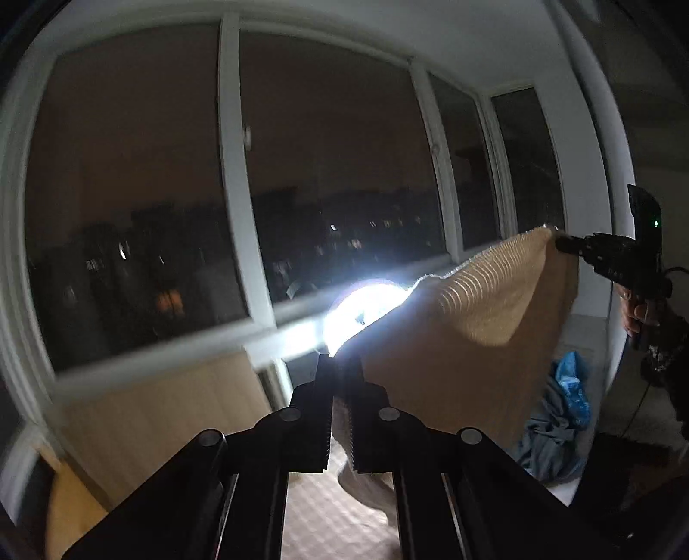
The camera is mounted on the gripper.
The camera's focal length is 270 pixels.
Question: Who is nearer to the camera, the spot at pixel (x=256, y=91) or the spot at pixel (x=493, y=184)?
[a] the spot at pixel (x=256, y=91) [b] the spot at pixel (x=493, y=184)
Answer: a

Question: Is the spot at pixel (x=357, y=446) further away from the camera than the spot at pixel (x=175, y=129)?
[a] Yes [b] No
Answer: b

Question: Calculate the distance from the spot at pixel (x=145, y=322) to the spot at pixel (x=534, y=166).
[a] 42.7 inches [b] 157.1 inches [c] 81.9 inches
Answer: c

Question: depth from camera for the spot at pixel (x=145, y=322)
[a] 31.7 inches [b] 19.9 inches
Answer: b

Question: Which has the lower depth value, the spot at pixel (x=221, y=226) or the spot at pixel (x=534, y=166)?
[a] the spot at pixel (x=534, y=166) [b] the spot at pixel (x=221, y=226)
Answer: b

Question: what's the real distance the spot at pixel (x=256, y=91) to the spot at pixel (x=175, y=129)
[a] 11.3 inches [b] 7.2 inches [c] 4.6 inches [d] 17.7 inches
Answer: a

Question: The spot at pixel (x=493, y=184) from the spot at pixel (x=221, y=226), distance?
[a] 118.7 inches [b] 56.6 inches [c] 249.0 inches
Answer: b

